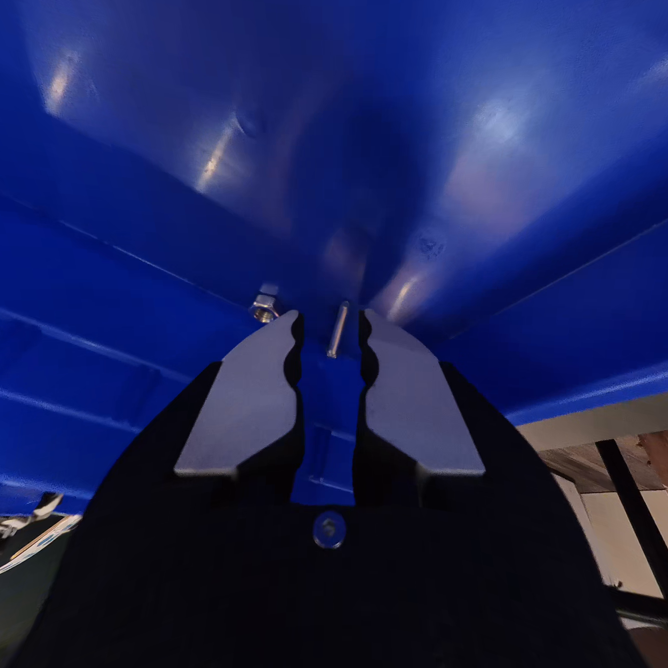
1. Which sits closer to the camera, the spot at (448, 332) or the spot at (505, 188), in this frame? Tell me briefly.
the spot at (505, 188)
2. how far the spot at (153, 205) from the spot at (625, 417)
(in cm) Tell me briefly.
32 centimetres
3. From where this photo was taken, how far away is the spot at (153, 205) (cm)? Answer in a sentence.
That's 12 centimetres.
4. Between the spot at (625, 417) and the spot at (389, 178), which is nearer the lens? Answer in a sentence.
The spot at (389, 178) is closer to the camera.
5. how far is it the spot at (448, 332) to the spot at (389, 178)
(in cm) Tell me briefly.
~9 centimetres
6. Camera-to-spot at (631, 0) range (cm)? Tell me briefly.
Roughly 6 centimetres from the viewpoint.
7. How far is the spot at (631, 0) away from the spot at (505, 188) (cm)? Answer in a sentence.
I'd say 4 centimetres.
